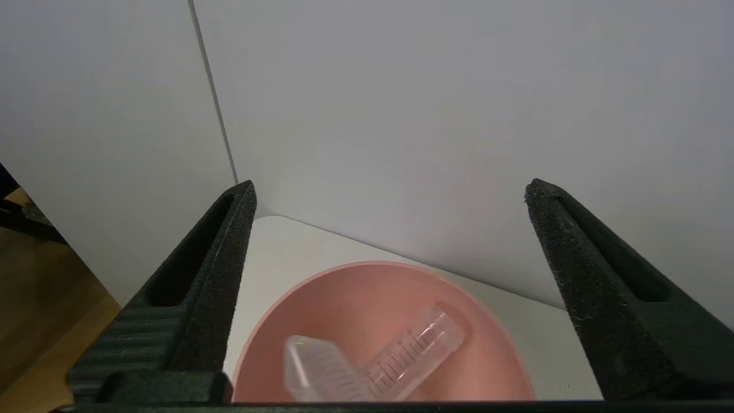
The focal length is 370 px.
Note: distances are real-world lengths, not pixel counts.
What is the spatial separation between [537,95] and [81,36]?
0.342 meters

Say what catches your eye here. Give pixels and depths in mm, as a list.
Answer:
- bowl [367,310]: 252 mm

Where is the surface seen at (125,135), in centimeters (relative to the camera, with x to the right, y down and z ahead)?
(-23.5, -6.8, 36.3)

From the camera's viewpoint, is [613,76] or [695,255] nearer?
[613,76]

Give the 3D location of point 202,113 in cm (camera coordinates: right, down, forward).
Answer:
(-13.3, -7.5, 30.5)

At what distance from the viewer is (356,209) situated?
31.8cm

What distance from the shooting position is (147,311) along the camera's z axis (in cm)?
7.3

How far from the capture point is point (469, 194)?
10.36 inches

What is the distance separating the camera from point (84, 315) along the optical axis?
1120 millimetres

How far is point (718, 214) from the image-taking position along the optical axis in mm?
208

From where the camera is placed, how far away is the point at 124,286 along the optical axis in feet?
2.252

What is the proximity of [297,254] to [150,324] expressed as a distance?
26.7cm

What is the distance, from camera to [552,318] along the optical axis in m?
0.295

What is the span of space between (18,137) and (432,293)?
516mm

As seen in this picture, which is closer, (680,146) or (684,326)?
(684,326)

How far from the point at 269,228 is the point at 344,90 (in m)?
0.169

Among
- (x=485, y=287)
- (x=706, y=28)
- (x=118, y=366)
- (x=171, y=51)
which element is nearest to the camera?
(x=118, y=366)

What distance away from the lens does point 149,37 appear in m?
0.271
